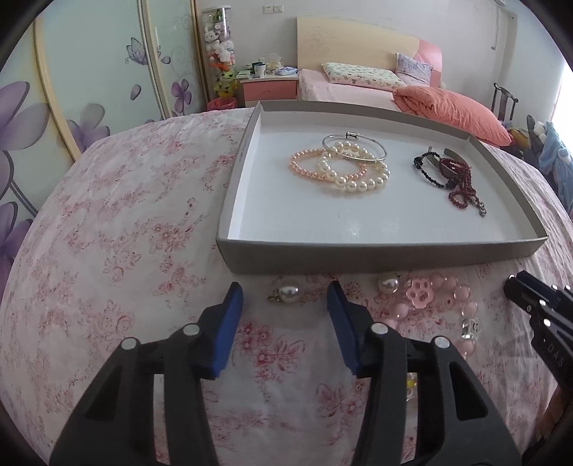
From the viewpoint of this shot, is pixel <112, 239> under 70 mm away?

no

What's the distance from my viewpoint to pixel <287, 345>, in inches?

4.2 in or so.

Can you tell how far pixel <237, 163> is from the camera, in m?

That's 0.154 m.

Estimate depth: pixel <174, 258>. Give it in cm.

Pixel <174, 258> sits about 14.1 cm away.

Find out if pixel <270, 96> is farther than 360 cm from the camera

no

